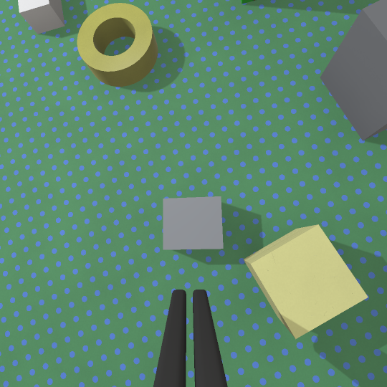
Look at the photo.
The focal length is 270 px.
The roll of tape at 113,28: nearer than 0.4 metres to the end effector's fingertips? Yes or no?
Yes.

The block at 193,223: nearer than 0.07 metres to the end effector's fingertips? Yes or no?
Yes.

